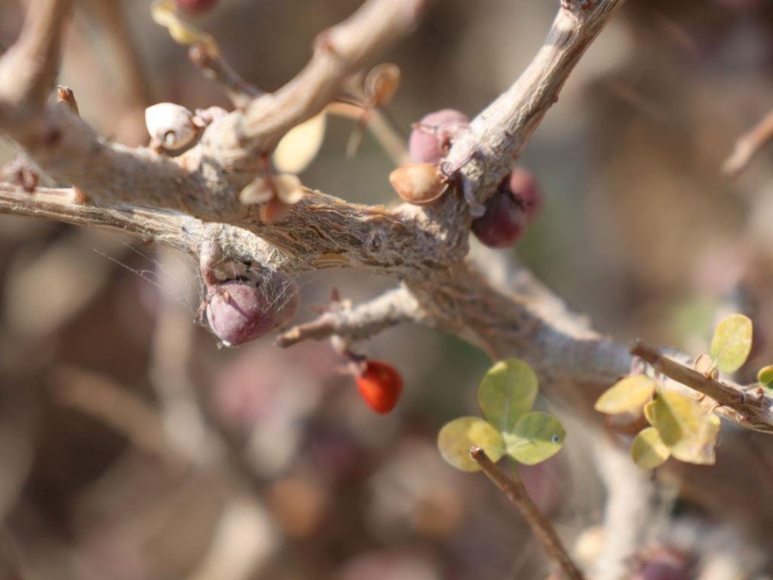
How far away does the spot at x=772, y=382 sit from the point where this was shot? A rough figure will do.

13 centimeters.

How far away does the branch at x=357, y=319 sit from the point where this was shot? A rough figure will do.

16 centimeters.

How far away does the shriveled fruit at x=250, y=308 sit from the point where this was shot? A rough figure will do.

14 centimeters.

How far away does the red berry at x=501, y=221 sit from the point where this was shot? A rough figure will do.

15 centimeters.

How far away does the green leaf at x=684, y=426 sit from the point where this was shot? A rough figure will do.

13 centimeters.

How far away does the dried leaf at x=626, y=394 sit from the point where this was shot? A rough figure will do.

13 centimeters.

